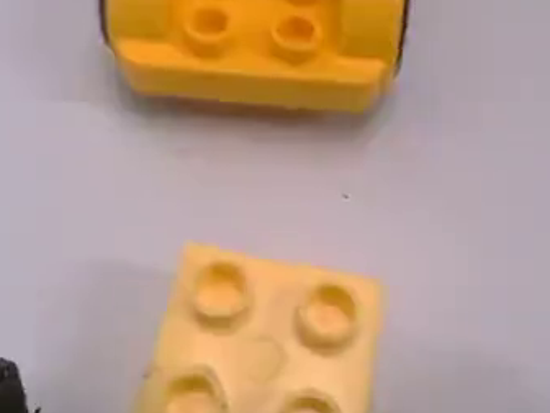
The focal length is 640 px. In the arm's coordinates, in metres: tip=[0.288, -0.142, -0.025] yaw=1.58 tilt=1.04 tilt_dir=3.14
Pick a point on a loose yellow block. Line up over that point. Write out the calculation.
Loose yellow block: pixel (256, 390)
Going straight down, the gripper lands at: (341, 392)
Error right in the image ≈ -0.012 m
Error up in the image ≈ -0.002 m
Image right, in the arm's axes = (cos(yaw), sin(yaw)) = (cos(1.58), sin(1.58)) = (-0.009, 1.000)
Image up, in the arm's axes = (-sin(yaw), cos(yaw)) = (-1.000, -0.009)
Move = error right × image right + error up × image up = -0.012 × (-0.009, 1.000) + (-0.002) × (-1.000, -0.009) = (0.002, -0.012) m
Target = tip + move = (0.288, -0.142) + (0.002, -0.012) = (0.290, -0.154) m
Length of the move = √(0.002² + (-0.012)²) = 0.012 m
Lined up before the move (within 0.02 m)? 0.012 < 0.02, so yes
